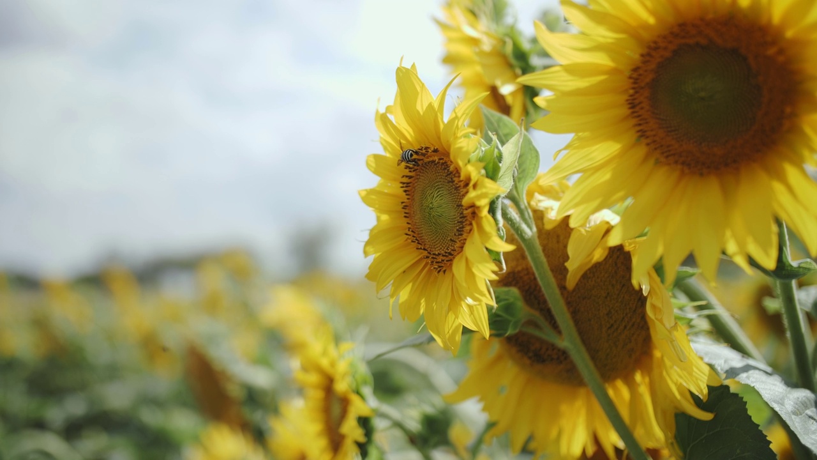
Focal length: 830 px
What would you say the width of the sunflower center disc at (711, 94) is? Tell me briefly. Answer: 9.0 cm, roughly.
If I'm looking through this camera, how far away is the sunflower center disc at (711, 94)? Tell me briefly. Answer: 46.0 cm or so.
